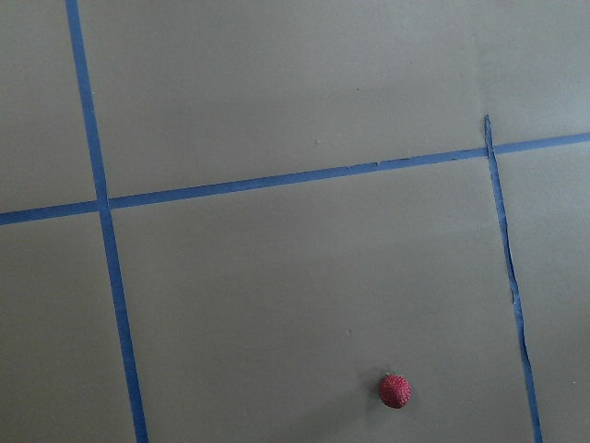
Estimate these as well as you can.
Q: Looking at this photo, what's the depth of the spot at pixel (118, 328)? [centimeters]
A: Somewhere near 38.0 cm.
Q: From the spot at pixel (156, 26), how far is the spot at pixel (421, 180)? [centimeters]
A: Roughly 30.2 cm in a straight line.
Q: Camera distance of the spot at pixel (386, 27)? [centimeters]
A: The depth is 45.1 cm.
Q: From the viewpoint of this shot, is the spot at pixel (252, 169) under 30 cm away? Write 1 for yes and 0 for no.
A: 0
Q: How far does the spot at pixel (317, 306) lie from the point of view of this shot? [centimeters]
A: Roughly 42.1 cm from the viewpoint.
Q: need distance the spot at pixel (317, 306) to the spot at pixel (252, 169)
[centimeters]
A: Best guess: 14.8 cm.
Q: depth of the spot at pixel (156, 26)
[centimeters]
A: Somewhere near 40.0 cm.
